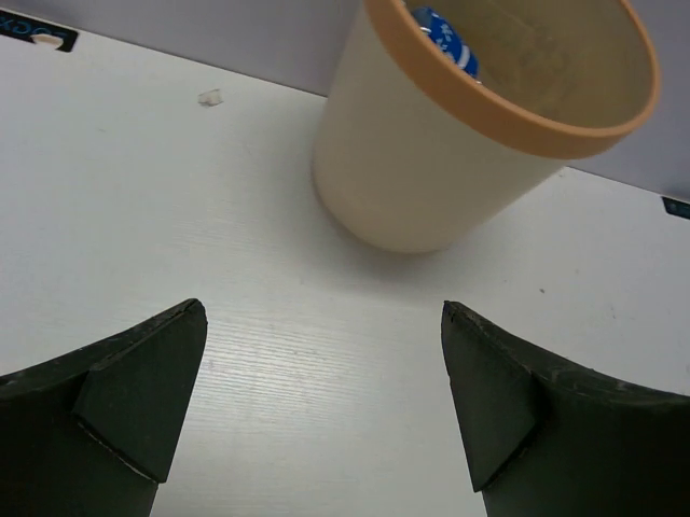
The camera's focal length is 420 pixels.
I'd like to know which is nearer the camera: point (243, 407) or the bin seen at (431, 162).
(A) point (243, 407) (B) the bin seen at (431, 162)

(B) the bin seen at (431, 162)

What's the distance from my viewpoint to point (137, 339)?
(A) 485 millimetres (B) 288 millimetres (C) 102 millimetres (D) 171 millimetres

(C) 102 millimetres

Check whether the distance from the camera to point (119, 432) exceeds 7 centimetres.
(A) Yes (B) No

(A) Yes

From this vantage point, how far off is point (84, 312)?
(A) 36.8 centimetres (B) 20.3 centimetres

(A) 36.8 centimetres

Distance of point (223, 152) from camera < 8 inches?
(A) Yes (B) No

(B) No

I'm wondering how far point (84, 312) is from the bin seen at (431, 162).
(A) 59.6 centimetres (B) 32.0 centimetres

(B) 32.0 centimetres

